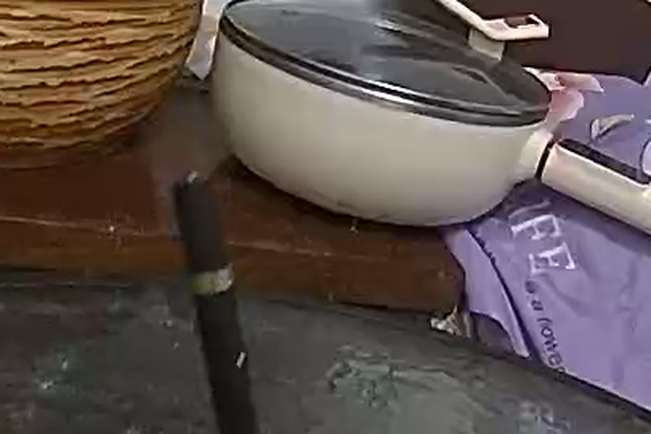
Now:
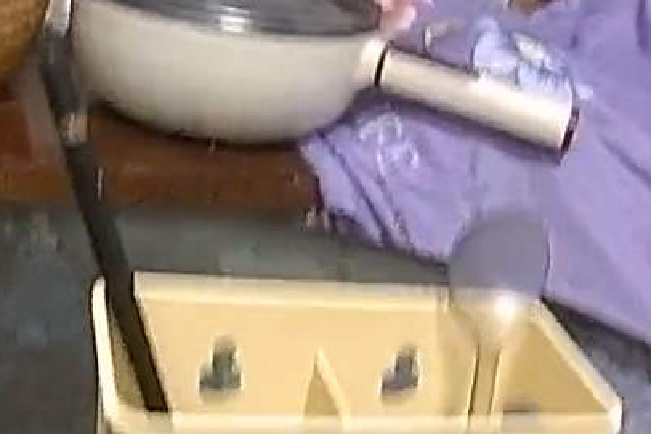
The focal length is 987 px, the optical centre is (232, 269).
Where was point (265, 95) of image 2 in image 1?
[415, 176]
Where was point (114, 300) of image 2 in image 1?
out of view
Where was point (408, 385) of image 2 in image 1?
out of view
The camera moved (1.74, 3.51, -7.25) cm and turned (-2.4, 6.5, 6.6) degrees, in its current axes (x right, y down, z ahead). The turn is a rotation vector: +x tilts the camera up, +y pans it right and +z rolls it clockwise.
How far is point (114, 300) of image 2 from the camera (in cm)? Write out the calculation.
Match in image 1: out of view, so can't triangulate
Estimated depth ≈ 27.9 cm
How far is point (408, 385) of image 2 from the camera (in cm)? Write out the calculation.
Match in image 1: out of view, so can't triangulate
Estimated depth ≈ 31.8 cm
